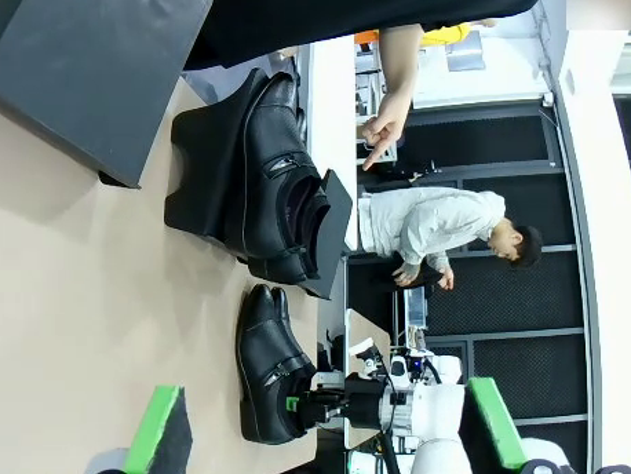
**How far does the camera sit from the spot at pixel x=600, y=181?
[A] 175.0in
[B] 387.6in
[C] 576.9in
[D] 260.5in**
A

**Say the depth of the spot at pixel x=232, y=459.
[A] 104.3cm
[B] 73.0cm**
B

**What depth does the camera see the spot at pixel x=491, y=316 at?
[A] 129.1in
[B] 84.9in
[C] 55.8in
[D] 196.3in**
D

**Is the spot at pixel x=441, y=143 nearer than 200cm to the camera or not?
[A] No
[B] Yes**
A

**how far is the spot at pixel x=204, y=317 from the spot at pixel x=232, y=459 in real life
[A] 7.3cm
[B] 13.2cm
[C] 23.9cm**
C

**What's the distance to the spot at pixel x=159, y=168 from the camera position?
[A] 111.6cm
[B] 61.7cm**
B

